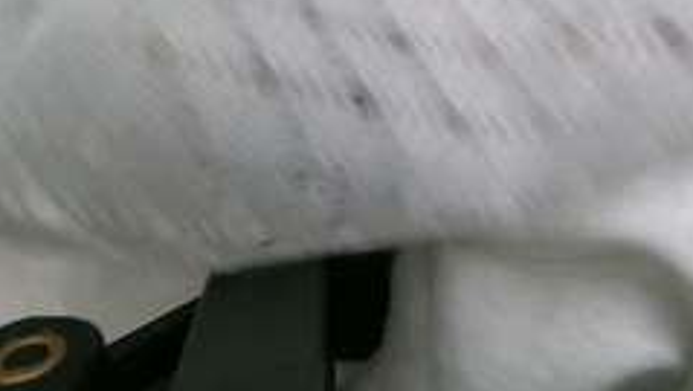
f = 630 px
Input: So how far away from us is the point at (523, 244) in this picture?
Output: 74mm.
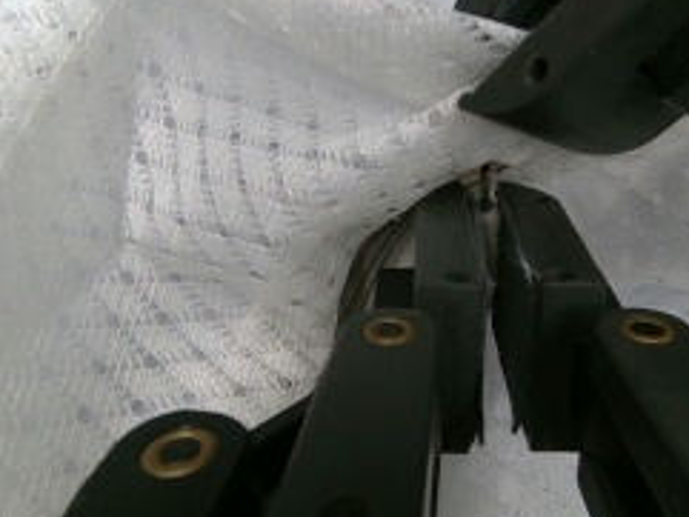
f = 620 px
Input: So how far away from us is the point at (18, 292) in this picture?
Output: 122mm.
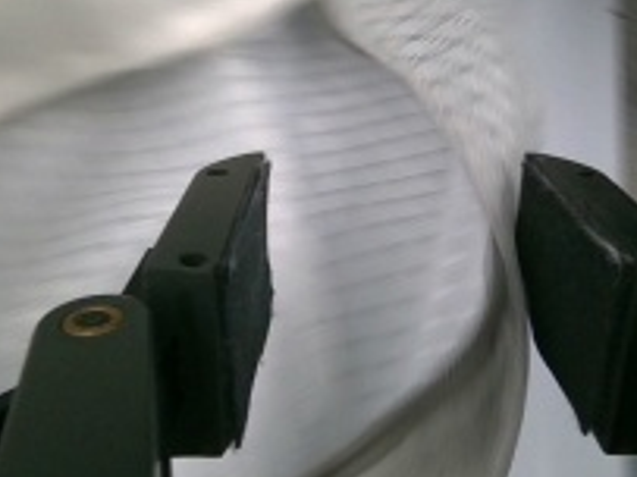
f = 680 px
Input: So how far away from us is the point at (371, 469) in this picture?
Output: 131mm.
